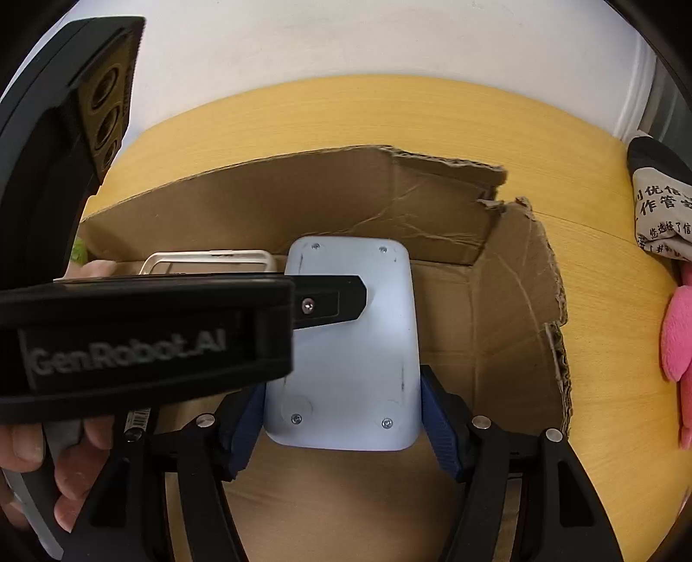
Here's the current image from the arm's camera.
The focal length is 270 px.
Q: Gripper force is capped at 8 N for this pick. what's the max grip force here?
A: 8 N
Q: What depth would a depth sensor at the camera report for pixel (384, 402)?
A: About 9.7 centimetres.
Q: distance from camera to the cream phone case @ (211, 262)?
A: That's 19.2 centimetres.
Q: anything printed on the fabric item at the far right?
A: Yes, it has dark Chinese characters on a pale background.
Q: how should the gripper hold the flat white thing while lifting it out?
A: Keep an even, moderate squeeze on both sides and lift it straight up so it clears the box walls.
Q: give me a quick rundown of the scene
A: A gripper has its two jaws on either side of a flat white object with screws in its face, over an open cardboard box with torn edges. The box sits on a yellowish wood-look surface, with a pale cream-rimmed item inside it and a hand at the left. A printed fabric item and something pink are off to the right.
Q: Where along the depth axis is pixel (395, 297), counting from the camera?
A: About 11.8 centimetres.
